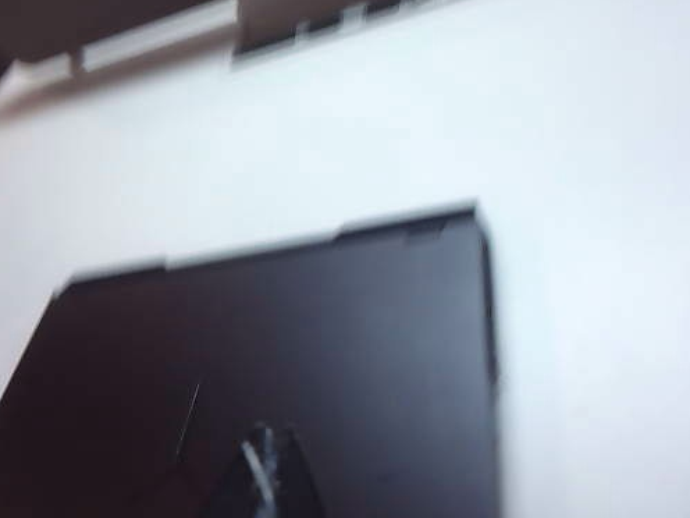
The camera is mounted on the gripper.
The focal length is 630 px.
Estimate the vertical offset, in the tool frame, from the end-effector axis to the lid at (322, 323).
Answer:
20.0 cm down
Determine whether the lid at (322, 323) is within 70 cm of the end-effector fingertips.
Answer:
yes
